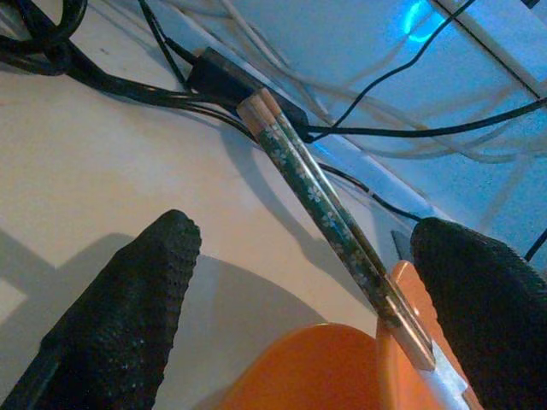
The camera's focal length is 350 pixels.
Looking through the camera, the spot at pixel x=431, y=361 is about 109 mm away.
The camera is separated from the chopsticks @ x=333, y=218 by 104 mm.
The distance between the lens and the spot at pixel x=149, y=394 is 68 mm.
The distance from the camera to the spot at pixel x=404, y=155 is 423 mm.
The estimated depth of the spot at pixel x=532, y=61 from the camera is 335 mm.
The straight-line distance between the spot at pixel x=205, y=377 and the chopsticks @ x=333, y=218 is 82 mm.
